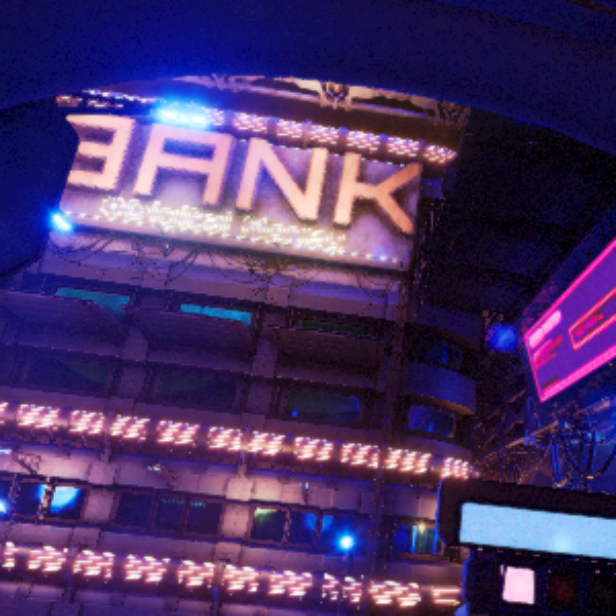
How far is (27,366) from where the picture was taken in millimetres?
28496

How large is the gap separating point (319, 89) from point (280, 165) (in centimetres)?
371

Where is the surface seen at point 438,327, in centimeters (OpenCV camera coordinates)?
(570, 83, 2758)

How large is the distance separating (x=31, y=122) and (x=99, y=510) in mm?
17609

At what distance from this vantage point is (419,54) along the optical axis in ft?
25.7

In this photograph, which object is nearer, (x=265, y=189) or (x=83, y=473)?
(x=83, y=473)

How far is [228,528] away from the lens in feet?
85.0

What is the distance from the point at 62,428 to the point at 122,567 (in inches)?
216

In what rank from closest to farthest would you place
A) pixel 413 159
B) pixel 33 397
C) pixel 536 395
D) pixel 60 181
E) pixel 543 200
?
pixel 60 181, pixel 543 200, pixel 536 395, pixel 33 397, pixel 413 159

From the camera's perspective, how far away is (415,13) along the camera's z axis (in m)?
7.22

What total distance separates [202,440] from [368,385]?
6603mm

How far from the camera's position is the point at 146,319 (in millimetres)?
25249

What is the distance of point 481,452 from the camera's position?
36.3 metres

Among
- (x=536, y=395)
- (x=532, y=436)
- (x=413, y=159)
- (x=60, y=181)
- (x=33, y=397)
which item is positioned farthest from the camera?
(x=413, y=159)

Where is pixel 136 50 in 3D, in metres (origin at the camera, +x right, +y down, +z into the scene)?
(-1.96, -3.10, 8.32)

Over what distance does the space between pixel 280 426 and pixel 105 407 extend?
6627mm

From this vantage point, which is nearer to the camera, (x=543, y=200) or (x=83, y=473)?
(x=543, y=200)

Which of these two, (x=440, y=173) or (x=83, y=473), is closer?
(x=83, y=473)

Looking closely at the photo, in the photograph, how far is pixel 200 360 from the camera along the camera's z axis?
27.6 m

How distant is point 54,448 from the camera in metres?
26.9

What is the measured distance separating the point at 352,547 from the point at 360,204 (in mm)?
13834

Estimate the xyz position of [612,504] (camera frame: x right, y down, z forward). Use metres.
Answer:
(4.25, 2.74, 8.59)

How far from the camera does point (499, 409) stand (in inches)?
1302
